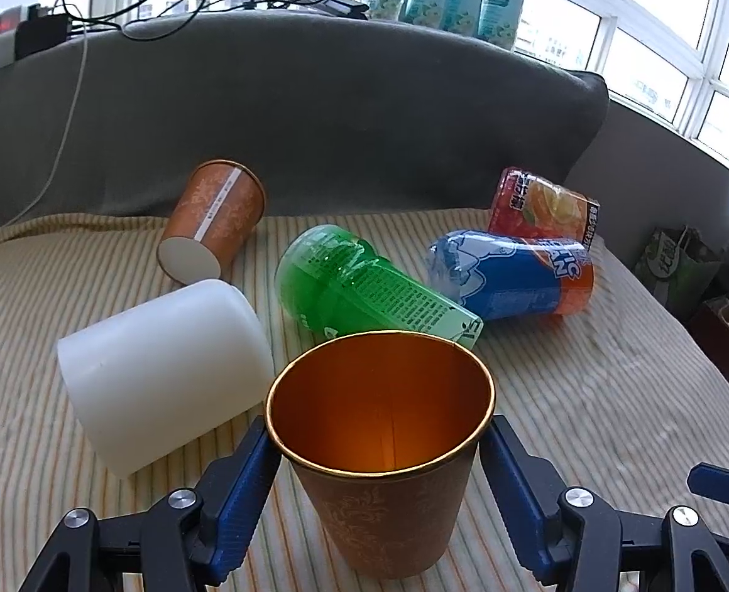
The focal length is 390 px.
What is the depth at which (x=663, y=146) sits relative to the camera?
1.536 feet

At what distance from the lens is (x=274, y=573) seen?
13.4cm

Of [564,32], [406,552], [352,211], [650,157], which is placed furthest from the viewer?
[564,32]

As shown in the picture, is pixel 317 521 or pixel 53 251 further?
pixel 53 251

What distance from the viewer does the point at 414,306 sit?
0.648 ft

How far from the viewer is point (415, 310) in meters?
0.20

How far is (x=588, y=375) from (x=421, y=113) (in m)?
0.31

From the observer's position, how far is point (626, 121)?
16.88 inches

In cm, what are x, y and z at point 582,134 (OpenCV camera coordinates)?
(28.5, -22.0, 42.4)

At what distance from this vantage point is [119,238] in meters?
0.30

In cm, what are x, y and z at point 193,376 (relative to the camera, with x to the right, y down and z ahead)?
(-7.3, 3.3, 15.2)

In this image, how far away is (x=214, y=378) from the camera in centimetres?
15.8

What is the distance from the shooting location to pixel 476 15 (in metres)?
0.46

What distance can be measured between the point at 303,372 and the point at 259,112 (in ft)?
1.00

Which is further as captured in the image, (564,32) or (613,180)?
(564,32)

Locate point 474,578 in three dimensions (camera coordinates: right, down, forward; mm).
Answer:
(50, 131, 140)

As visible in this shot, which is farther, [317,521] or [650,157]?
[650,157]

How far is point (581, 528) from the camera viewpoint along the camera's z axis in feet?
0.19

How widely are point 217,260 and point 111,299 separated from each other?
0.10 m

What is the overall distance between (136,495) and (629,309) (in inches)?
16.71

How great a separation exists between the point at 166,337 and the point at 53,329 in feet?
0.52

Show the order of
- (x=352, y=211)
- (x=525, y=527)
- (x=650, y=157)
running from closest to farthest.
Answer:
(x=525, y=527) < (x=352, y=211) < (x=650, y=157)

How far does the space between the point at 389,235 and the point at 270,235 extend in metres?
0.11
